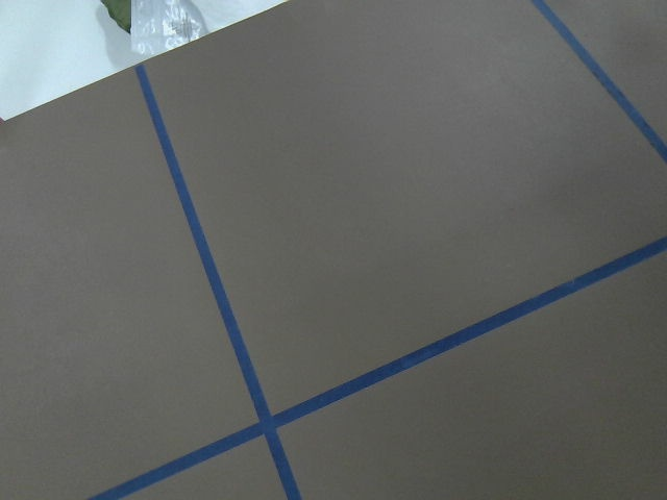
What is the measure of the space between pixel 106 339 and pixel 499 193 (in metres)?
0.36

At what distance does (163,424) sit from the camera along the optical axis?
1.258ft

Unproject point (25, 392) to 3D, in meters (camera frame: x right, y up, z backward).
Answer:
(-0.259, -0.117, -0.405)

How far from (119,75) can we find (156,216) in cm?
17.8

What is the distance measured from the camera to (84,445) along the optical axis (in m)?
0.39

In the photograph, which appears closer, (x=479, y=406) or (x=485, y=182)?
(x=479, y=406)

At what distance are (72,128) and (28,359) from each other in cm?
23.3

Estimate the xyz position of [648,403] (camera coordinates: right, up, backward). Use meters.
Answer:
(0.227, -0.109, -0.348)

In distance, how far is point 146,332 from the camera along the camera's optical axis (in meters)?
0.41

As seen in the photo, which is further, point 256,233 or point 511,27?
point 511,27

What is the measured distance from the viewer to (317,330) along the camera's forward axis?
0.40 metres

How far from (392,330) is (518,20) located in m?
0.34

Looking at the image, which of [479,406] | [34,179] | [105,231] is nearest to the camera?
[479,406]

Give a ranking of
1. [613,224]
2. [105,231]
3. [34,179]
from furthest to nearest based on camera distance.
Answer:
[34,179]
[105,231]
[613,224]

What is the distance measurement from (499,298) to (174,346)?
0.27 meters

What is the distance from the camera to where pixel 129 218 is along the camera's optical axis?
1.478ft

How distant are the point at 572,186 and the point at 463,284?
0.13m

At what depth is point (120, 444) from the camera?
0.38 m

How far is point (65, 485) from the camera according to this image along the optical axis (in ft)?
1.23

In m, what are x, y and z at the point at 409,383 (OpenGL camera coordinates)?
(0.058, -0.101, -0.372)

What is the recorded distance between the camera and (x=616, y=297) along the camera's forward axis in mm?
375

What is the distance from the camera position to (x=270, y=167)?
1.484 ft

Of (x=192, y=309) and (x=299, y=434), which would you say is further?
(x=192, y=309)
